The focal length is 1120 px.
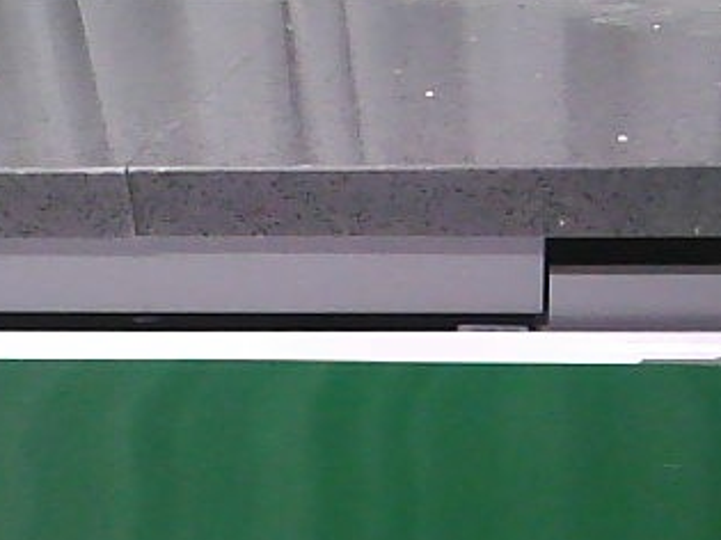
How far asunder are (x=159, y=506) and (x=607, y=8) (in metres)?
0.80

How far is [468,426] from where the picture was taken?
388 millimetres

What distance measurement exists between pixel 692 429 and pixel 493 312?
260mm

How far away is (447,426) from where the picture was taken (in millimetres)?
389

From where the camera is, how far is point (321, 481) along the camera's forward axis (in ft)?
1.19

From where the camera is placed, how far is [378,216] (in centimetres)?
60.0

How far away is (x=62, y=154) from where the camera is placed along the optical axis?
638 millimetres

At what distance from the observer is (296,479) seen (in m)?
0.36

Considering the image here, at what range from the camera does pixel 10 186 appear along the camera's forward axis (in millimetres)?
617

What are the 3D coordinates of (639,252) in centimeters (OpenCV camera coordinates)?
(15.5, -1.0, 61.7)

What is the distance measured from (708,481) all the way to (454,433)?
8.7 cm

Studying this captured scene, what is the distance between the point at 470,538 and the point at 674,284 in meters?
0.33

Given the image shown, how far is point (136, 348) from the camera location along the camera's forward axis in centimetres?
62.2

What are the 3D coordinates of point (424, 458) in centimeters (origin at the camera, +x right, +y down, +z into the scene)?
(2.1, 6.3, 36.9)

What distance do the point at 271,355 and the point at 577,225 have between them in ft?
0.59

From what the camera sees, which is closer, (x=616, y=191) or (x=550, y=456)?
(x=550, y=456)

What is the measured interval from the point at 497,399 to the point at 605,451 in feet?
0.17

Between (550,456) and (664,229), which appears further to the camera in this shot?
(664,229)

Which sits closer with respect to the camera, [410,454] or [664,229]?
[410,454]

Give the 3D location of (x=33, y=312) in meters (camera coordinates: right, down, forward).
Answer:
(-0.189, 0.025, 0.662)

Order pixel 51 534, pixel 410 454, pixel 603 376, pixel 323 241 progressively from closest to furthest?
1. pixel 51 534
2. pixel 410 454
3. pixel 603 376
4. pixel 323 241

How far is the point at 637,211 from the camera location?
0.58 metres

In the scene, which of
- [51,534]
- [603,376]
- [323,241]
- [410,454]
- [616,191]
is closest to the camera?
[51,534]
